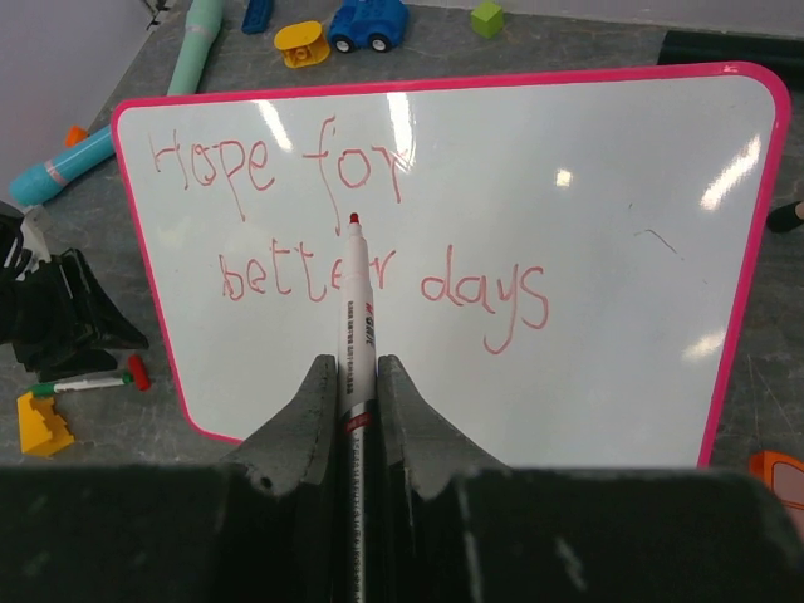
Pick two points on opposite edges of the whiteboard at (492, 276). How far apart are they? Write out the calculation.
Actual span ≈ 42.0 cm
Edges: (154, 296), (754, 261)
Span in pixels = sqrt((754 - 154)^2 + (296 - 261)^2) = 601 px
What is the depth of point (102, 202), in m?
0.704
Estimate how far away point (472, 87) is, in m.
0.294
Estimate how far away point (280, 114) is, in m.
0.345
